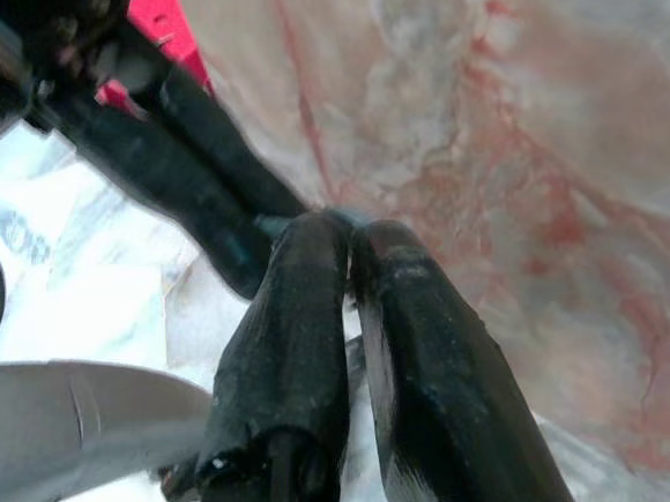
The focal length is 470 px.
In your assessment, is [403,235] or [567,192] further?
[567,192]

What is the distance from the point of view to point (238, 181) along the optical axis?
0.133m

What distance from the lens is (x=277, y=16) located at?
340 millimetres

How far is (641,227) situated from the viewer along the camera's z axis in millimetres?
251

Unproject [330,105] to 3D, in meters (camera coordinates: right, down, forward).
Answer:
(-0.004, -0.116, 0.371)

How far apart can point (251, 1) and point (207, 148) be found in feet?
0.893

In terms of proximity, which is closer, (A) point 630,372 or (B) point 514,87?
(B) point 514,87

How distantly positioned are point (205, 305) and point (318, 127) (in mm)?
698

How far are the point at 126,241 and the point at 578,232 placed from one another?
3.719ft

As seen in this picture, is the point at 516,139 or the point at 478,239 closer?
the point at 516,139

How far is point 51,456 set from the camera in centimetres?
29.5

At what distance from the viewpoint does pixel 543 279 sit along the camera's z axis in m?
0.339

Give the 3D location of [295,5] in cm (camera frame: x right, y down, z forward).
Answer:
(-2.8, -16.9, 31.6)

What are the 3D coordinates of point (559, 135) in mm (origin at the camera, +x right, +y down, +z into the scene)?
(119, -61, 246)

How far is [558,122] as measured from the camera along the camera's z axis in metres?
0.241

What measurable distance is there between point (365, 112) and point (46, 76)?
0.261m

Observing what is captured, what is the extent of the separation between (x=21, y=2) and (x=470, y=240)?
0.323 meters

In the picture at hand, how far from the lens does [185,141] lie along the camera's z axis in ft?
0.430

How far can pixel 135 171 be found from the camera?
12.2cm

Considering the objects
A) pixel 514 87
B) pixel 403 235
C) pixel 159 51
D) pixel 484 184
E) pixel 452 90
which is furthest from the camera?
pixel 484 184

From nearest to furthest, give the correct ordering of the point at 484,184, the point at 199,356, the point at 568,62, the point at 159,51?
the point at 159,51 < the point at 568,62 < the point at 484,184 < the point at 199,356

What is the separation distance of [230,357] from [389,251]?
0.031 m

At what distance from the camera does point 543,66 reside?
0.737 feet
